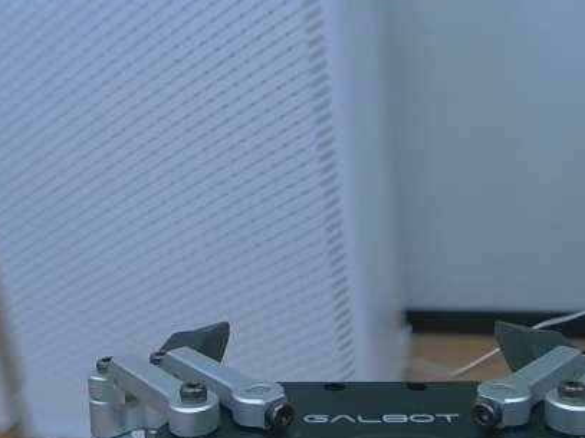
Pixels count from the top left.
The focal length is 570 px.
The tall white perforated appliance at (147, 109) lies at roughly 70.0 cm from the camera.
The estimated depth of the point at (554, 213) from the camera is 105.3 cm.
Seen from the camera, the point at (200, 299) lies at a depth of 75.3 cm.
Between the point at (375, 332) and the point at (436, 219), the one lying at greater depth is the point at (436, 219).
The camera sees the point at (456, 86) at a depth of 104.5 cm.
In the depth comparison of the point at (184, 226) and the point at (483, 36), the closer one is the point at (184, 226).
